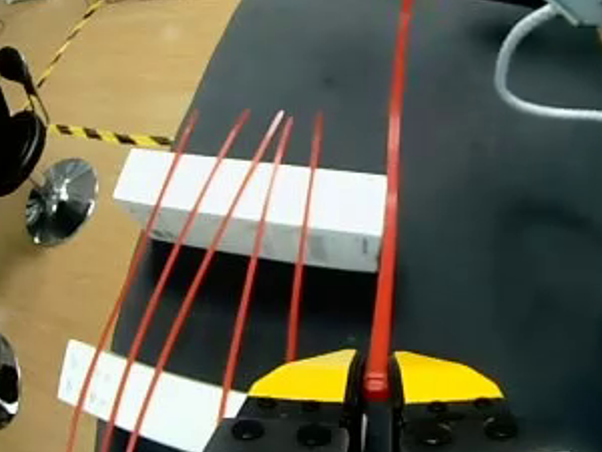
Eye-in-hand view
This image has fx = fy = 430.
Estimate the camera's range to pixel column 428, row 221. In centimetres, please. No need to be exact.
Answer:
49cm
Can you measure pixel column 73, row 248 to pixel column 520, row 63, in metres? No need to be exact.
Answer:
1.53m
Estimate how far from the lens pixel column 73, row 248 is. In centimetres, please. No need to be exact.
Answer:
144cm
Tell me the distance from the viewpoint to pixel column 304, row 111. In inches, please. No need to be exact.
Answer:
23in
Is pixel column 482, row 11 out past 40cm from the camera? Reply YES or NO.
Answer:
YES
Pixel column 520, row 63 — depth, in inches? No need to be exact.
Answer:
23in
